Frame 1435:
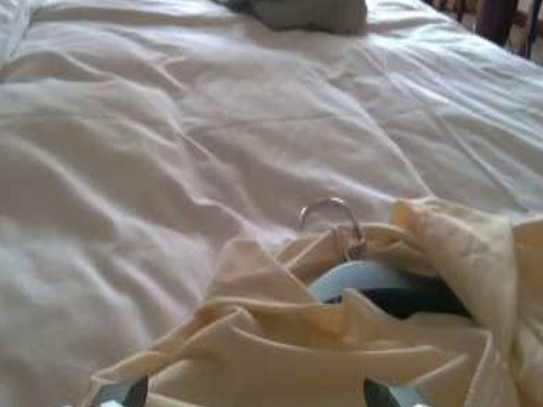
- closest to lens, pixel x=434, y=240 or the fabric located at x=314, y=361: The fabric located at x=314, y=361
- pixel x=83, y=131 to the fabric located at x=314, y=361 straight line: 36 cm
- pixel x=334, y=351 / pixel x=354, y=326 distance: 3 cm
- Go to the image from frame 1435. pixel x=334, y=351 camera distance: 33 cm
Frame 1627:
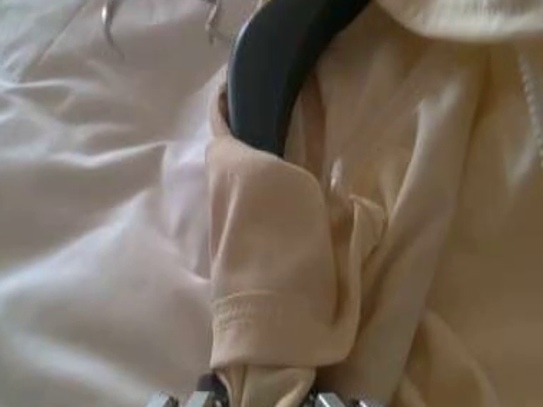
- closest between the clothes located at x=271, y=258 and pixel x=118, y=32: The clothes located at x=271, y=258
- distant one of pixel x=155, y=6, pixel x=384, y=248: Pixel x=155, y=6
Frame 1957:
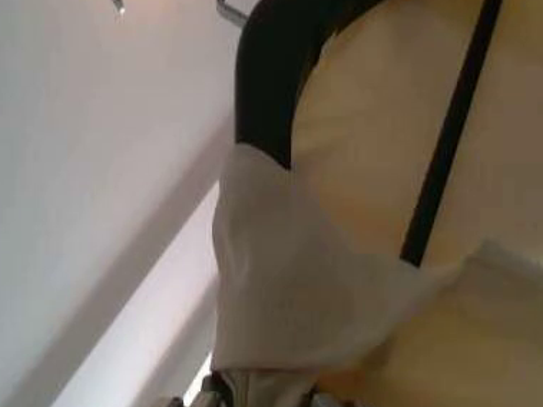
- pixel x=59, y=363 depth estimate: 237 cm
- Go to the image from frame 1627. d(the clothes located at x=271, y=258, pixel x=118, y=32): 26 cm
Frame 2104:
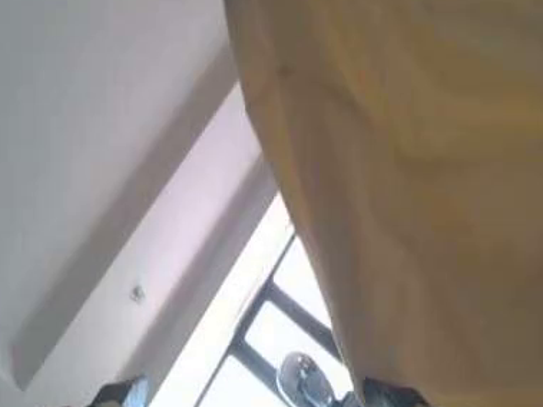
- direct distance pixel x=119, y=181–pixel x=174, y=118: 46 cm
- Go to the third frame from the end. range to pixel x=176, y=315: 23 cm
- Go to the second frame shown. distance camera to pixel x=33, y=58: 39 cm
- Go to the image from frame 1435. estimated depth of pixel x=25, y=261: 39 cm
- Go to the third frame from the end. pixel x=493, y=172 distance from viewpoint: 22 cm
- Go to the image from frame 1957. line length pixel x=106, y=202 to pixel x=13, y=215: 56 cm
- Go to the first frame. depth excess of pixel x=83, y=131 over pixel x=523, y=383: 20 cm
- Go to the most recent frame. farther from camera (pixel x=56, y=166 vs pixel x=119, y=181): Pixel x=119, y=181
